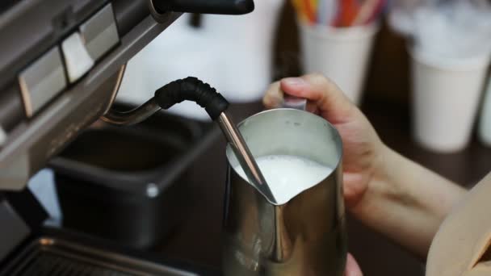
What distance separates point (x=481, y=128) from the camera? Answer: The depth is 109.6 cm.
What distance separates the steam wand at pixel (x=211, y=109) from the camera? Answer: The depth is 63.8 cm.
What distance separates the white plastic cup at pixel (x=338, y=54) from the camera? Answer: The depth is 108.7 cm.
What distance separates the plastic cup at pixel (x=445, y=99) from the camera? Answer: The depth is 105.6 cm.
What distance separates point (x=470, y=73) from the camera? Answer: The depth is 102.8 cm.
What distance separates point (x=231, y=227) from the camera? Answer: The depth is 67.5 cm.
